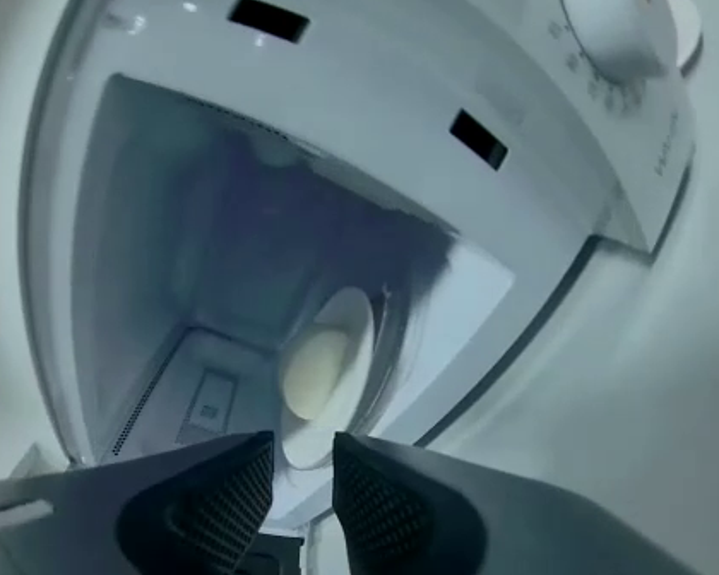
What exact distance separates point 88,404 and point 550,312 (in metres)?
0.294

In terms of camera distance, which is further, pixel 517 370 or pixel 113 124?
pixel 517 370

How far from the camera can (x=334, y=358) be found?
0.185 meters

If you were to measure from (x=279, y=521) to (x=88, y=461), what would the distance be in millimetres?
184

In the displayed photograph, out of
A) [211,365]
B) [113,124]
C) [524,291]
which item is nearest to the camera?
[113,124]

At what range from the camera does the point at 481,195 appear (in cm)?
9.4

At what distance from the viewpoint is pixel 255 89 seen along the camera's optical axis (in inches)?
2.64

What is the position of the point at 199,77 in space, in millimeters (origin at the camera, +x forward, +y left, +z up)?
(61, 47, 69)

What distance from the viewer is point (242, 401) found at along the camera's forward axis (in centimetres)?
30.9

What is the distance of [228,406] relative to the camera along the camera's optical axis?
292 mm

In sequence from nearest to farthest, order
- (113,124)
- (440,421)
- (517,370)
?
(113,124) < (517,370) < (440,421)

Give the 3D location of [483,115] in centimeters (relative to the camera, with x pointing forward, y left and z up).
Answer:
(8.0, -4.5, 5.9)

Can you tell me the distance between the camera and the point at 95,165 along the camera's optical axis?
6.1 cm

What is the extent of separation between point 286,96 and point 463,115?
0.190 ft

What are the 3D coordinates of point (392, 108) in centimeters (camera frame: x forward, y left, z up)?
(7.6, -1.2, 5.7)

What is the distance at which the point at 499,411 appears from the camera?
13.6 cm

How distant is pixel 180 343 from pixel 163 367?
2.12 inches

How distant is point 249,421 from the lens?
0.947ft

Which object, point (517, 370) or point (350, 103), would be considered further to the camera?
point (517, 370)

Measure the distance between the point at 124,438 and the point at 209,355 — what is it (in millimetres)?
182

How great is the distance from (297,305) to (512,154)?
346 millimetres

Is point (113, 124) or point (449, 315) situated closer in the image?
point (113, 124)

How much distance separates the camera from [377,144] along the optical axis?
0.081 meters
